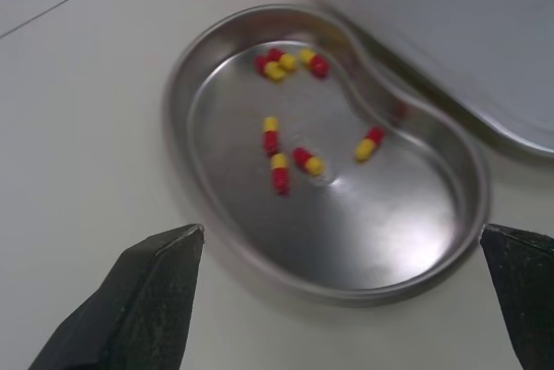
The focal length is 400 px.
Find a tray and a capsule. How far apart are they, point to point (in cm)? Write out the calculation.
Tray: at (369, 232), depth ~ 19.0 cm
Capsule: at (308, 163), depth ~ 20.5 cm
Difference across the image ~ 4.5 cm
Depth difference = 20.5 - 19.0 = 1.5 cm
Total distance = sqrt(difference across the image**2 + depth difference**2) = sqrt(4.5**2 + 1.5**2) = 4.7 cm
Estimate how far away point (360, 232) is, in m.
0.191
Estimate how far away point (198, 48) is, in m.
0.222
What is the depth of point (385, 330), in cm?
16.4
